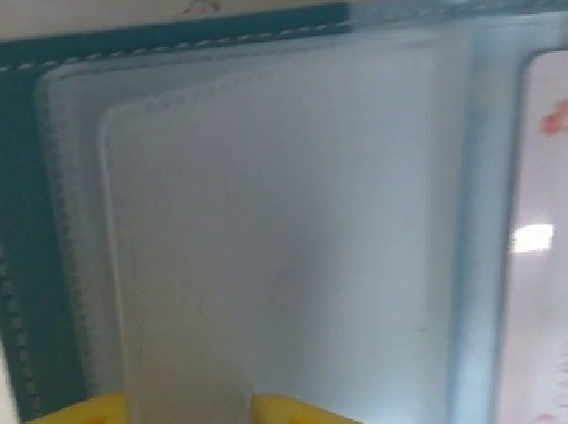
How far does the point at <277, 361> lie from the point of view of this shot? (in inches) about 4.3 in
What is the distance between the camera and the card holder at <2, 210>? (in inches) about 3.8 in
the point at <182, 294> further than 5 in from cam no
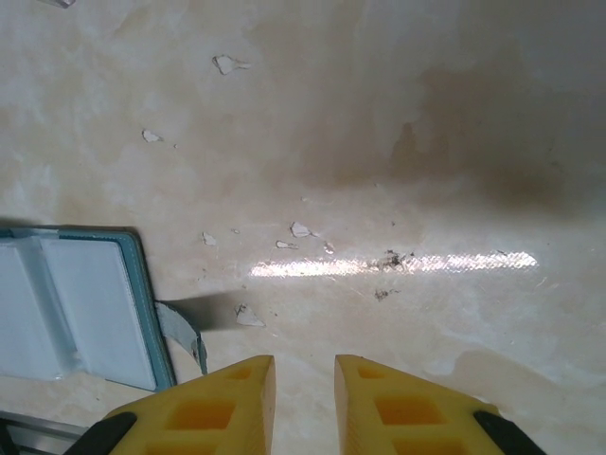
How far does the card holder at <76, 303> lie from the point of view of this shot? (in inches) about 8.6 in
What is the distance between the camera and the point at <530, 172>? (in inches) about 4.8 in
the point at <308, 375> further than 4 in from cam yes
